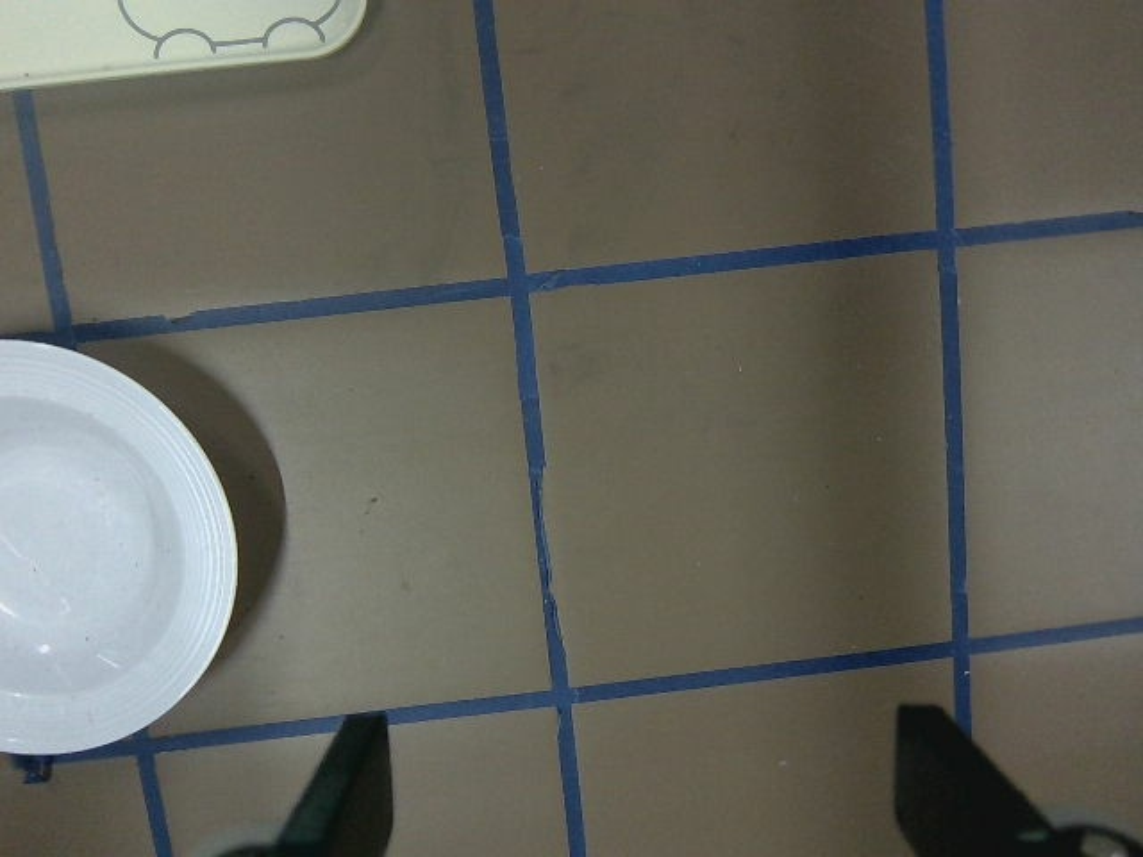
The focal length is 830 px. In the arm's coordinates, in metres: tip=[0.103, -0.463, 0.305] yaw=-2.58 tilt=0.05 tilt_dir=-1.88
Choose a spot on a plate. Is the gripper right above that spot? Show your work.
Plate: pixel (116, 527)
Spot straight below the gripper: (577, 488)
Gap right in the image ≈ -0.255 m
Gap up in the image ≈ -0.013 m
Image right, in the arm's axes = (cos(yaw), sin(yaw)) = (cos(-2.58), sin(-2.58)) = (-0.846, -0.533)
Image up, in the arm's axes = (-sin(yaw), cos(yaw)) = (0.533, -0.846)
Move = gap right · image right + gap up · image up = -0.255 · (-0.846, -0.533) + (-0.013) · (0.533, -0.846) = (0.209, 0.147) m
Goal = tip + move = (0.103, -0.463) + (0.209, 0.147) = (0.312, -0.316) m
Distance to move = √(0.209² + 0.147²) = 0.256 m
Lined up (within 0.02 m)? 0.256 ≥ 0.02, so no
